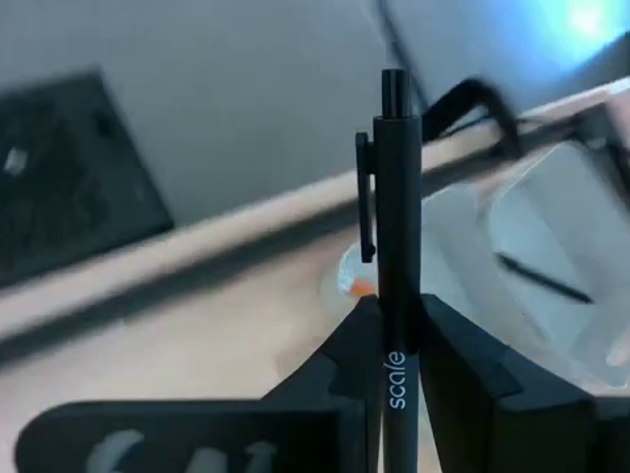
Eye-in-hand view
Between the point at (151, 263) and the slim black stick pen at (391, 209), how far is it? Use a full sentence.
=> The slim black stick pen at (391, 209) and the point at (151, 263) are 26.3 cm apart.
For this image, determine the depth of the slim black stick pen at (391, 209). Use a full sentence.
=> Relative to the camera, the slim black stick pen at (391, 209) sits at a depth of 8.8 cm.
Guess how far the point at (172, 380) is from the lens. Use a full sentence.
=> The photo places the point at (172, 380) at a depth of 31.2 cm.
I'd like the distance from the camera to the point at (614, 266). Use a full sentence.
=> Along the camera's viewing axis, the point at (614, 266) is 39.2 cm out.
Are the camera and the point at (442, 452) separated by more than 4.1 cm? (yes/no)
=> yes
